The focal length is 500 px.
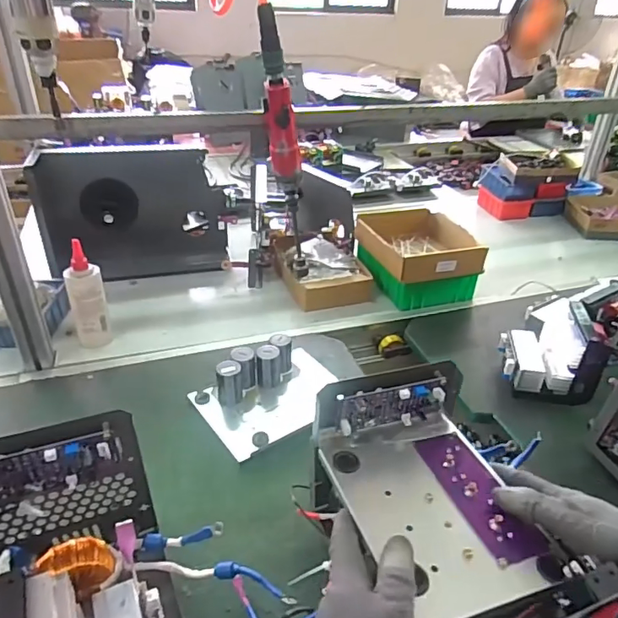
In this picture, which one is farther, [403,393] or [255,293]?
[255,293]

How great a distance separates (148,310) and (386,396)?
1.948ft

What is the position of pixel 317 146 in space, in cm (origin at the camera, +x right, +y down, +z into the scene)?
(2.4, -44.3, 137.0)

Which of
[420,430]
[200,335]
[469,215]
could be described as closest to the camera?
[420,430]

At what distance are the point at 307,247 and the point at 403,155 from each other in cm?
106.0

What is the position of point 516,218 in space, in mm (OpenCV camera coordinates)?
(541, -237, 1313)

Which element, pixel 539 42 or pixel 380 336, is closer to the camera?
pixel 380 336

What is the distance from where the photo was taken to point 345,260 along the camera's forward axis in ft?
3.306

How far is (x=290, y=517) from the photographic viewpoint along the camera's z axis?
1.838 feet

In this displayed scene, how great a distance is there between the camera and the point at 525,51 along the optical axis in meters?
1.987

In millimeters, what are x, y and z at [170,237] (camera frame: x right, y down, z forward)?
(-287, -148, 1041)

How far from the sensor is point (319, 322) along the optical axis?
0.916 meters

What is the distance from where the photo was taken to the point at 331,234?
3.500 feet

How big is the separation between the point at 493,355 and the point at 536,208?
669 mm

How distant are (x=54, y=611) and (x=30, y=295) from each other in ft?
1.534

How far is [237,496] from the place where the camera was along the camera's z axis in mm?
588

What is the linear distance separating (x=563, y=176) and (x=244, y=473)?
1.114m

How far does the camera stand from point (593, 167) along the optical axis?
1.449m

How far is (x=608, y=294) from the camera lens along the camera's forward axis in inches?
30.61

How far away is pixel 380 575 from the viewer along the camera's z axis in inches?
14.06

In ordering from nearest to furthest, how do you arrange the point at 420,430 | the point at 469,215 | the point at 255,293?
the point at 420,430 < the point at 255,293 < the point at 469,215

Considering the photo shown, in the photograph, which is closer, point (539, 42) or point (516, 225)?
point (516, 225)

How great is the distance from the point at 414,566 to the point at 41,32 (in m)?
0.618
